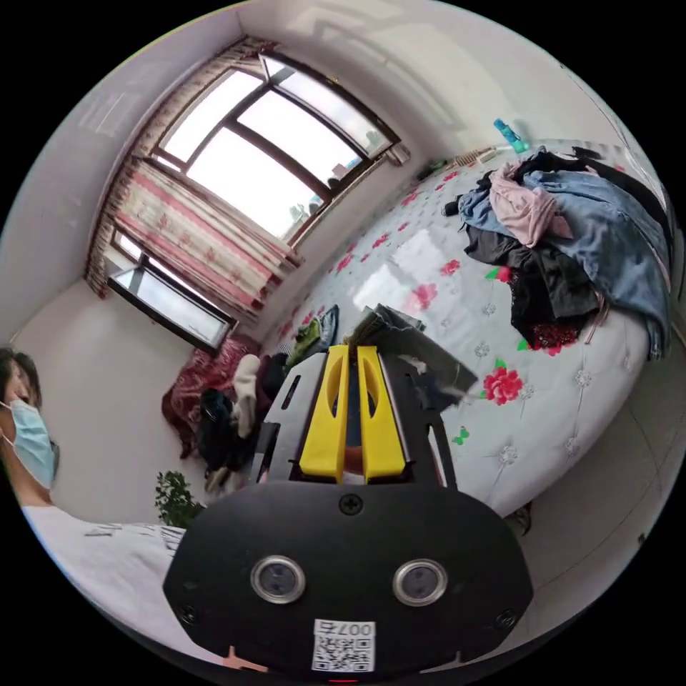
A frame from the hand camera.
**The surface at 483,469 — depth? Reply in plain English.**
Looks like 0.26 m.

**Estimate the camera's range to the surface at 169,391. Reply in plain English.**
1.39 m or so.

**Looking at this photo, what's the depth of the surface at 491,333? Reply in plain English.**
The surface at 491,333 sits about 0.38 m away.

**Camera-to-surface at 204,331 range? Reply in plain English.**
1.79 m.

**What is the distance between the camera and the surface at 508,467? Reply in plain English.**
The camera is 0.23 m from the surface at 508,467.

